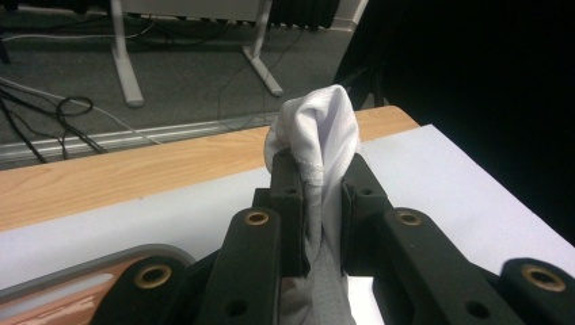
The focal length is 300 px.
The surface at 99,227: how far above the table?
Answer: 0.0 inches
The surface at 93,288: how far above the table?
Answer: 2.1 inches
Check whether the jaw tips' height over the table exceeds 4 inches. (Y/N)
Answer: Y
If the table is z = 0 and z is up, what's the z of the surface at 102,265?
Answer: 3.1 inches
